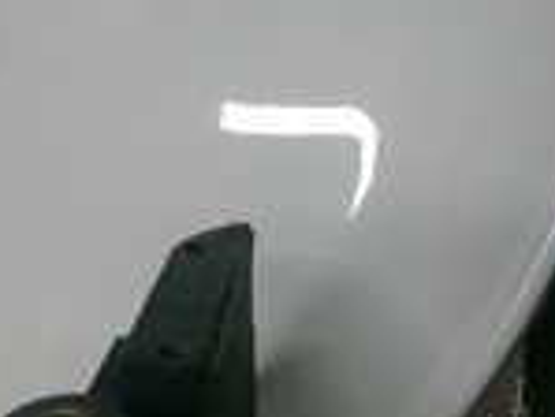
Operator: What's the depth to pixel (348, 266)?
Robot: About 9.6 centimeters.
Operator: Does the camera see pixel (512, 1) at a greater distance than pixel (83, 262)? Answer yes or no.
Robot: No.
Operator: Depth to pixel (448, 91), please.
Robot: About 9.9 centimeters.
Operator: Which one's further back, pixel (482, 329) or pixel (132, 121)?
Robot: Pixel (132, 121).
